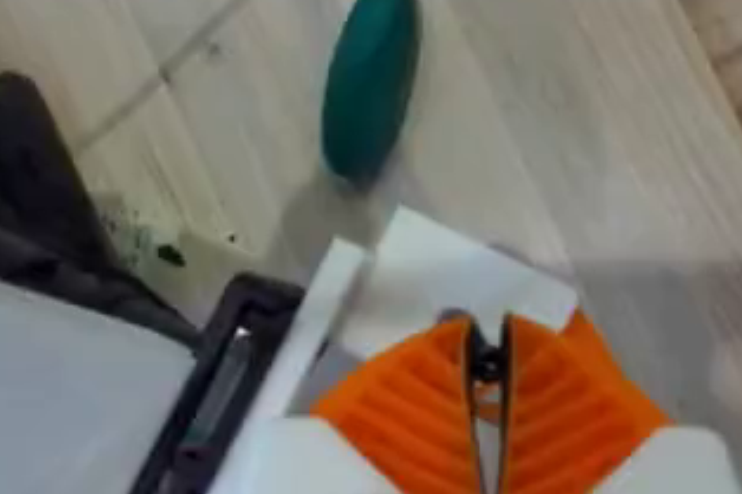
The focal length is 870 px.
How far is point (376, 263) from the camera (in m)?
0.218
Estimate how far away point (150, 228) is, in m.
0.416
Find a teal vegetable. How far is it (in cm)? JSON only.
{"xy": [369, 86], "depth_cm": 37.2}
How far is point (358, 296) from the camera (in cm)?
21.5
